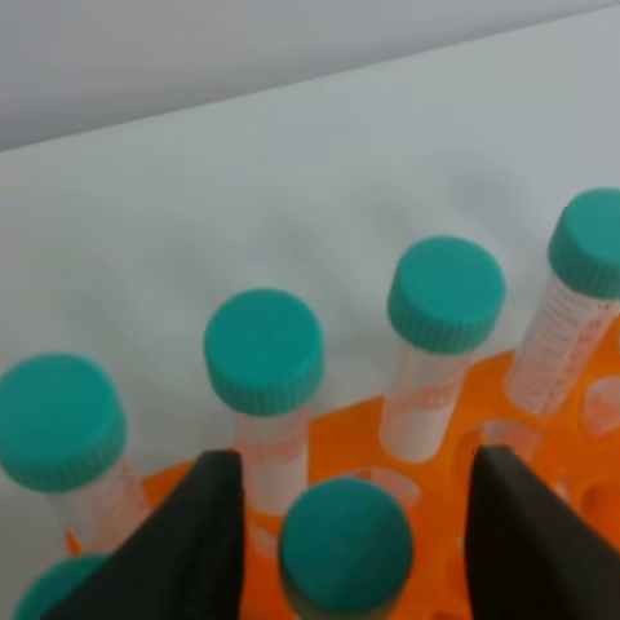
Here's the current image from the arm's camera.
Question: What is the distance between the camera and the test tube in cm? A rough figure will do.
Answer: 11 cm

